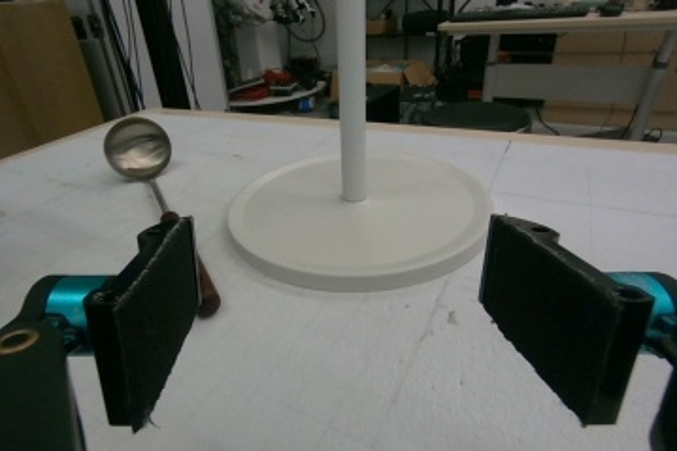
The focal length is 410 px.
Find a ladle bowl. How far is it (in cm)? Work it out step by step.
Location: (136, 150)
Edge pixels: (114, 125), (161, 171)
Size in pixels = √((161 - 114)² + (171 - 125)²) = 66 px
Real size ≈ 6.7 cm
Depth = focal length × real size / size in pixels = 410 × 6.7 / 66 = 41.6 cm
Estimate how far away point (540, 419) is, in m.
0.169
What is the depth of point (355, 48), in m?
0.274
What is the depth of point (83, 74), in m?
1.867
